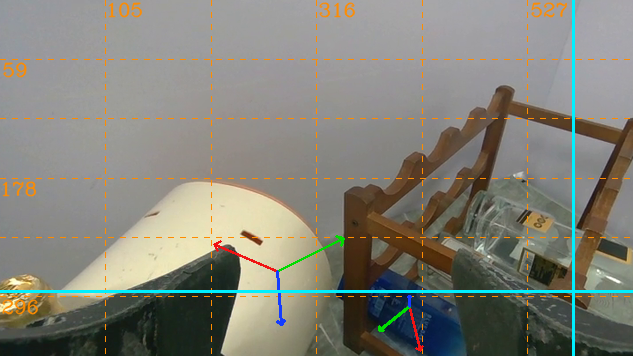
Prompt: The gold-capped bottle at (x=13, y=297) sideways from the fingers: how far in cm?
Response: Roughly 18.1 centimetres to the left.

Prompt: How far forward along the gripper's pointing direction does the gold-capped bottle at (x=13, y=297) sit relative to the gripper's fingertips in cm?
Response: I'd say 0.9 centimetres.

